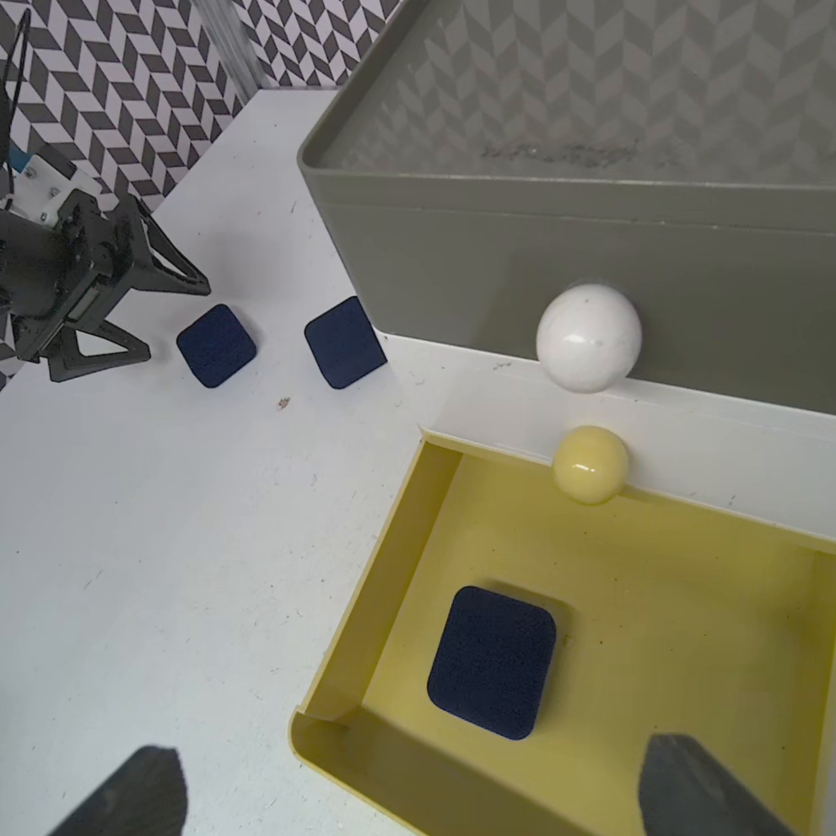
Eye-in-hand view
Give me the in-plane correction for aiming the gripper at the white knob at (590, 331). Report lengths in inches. The offset is 2.2 inches to the right and 1.7 inches up.
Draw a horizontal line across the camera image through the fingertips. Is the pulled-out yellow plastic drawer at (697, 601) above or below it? In the camera image, the pulled-out yellow plastic drawer at (697, 601) is above the fingertips.
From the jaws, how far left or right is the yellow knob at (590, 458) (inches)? 3.1 inches to the right, roughly.
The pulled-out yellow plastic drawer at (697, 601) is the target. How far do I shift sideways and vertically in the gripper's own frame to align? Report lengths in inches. Aligning the claw with the pulled-out yellow plastic drawer at (697, 601) in the gripper frame takes 6.1 inches to the right and 4.0 inches down.
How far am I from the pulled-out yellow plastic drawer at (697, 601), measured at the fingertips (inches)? approx 9.5 inches
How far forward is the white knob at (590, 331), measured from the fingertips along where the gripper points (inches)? Approx. 3.4 inches.
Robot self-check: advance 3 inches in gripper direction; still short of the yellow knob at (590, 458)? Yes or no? Yes.
